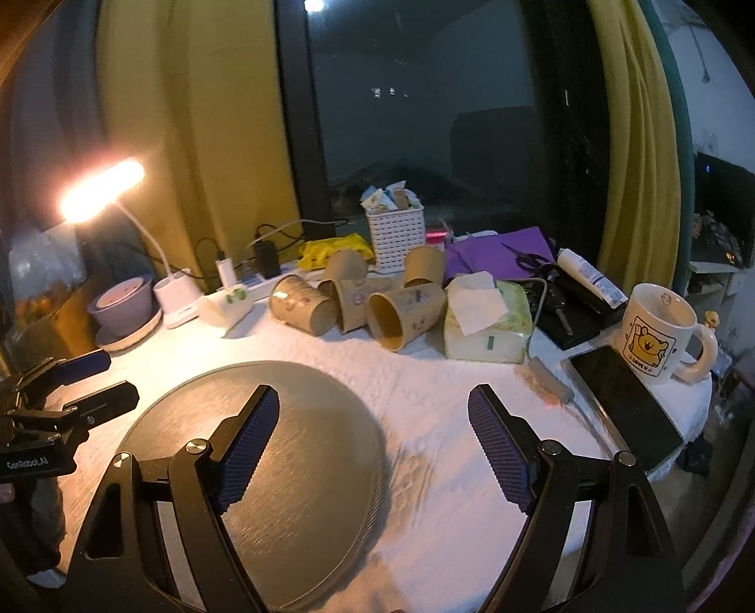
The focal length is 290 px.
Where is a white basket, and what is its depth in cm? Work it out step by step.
Position in the image: (397, 230)
Edges: (372, 244), (425, 235)
Span in the image = sqrt((425 - 372)^2 + (244 - 235)^2) = 54 px
Physical span ≈ 9.6 cm
Depth = focal length * physical span / span in the image = 290 * 9.6 / 54 = 51.6 cm
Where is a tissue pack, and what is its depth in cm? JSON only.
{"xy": [501, 341], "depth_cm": 28.1}
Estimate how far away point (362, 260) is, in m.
0.478
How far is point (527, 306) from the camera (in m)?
0.320
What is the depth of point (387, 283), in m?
0.383
